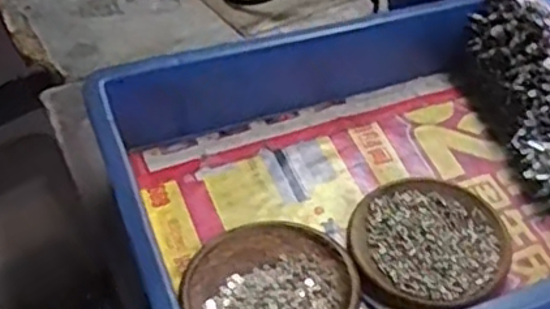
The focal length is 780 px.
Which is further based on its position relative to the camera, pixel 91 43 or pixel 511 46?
pixel 91 43

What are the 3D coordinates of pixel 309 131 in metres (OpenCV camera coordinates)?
(0.029, -0.019, 0.641)

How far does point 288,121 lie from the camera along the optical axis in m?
0.65

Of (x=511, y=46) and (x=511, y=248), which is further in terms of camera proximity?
(x=511, y=46)

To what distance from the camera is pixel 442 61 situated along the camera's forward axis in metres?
0.67

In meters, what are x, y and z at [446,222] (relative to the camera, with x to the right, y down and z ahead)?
(0.126, 0.050, 0.565)

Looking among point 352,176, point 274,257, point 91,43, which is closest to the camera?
point 274,257

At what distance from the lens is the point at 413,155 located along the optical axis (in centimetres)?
62.4

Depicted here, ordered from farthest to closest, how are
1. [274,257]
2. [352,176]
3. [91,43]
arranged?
[91,43]
[352,176]
[274,257]

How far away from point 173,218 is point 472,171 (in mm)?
238

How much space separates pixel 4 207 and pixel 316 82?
32.8 cm

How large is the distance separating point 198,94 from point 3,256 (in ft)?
0.94

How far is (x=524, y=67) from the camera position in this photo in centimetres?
60.5

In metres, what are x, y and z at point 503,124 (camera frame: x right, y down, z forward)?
(0.187, -0.025, 0.624)

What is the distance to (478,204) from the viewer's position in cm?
57.6

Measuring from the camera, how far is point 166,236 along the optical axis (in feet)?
1.84

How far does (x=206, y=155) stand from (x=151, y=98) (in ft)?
0.20

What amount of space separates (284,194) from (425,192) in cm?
10.7

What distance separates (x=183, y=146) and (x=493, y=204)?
0.24m

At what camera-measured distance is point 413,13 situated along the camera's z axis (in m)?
0.64

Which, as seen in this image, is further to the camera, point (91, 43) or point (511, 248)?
point (91, 43)

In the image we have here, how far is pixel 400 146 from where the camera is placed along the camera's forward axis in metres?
0.63

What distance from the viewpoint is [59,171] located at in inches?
30.30
